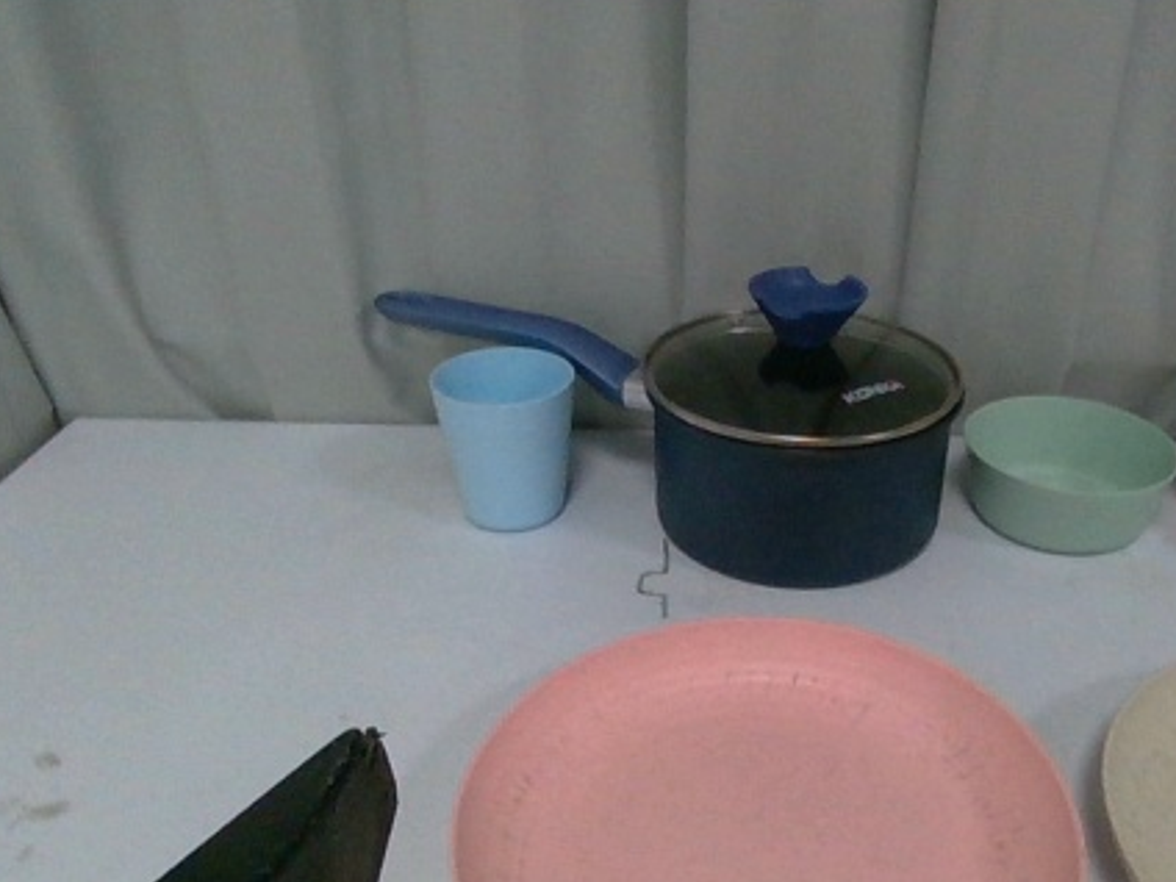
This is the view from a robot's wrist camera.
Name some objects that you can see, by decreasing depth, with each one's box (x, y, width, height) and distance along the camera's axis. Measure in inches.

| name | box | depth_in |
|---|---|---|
| light blue cup | [430, 347, 144, 186] | 22.4 |
| dark blue saucepan | [374, 266, 588, 322] | 20.8 |

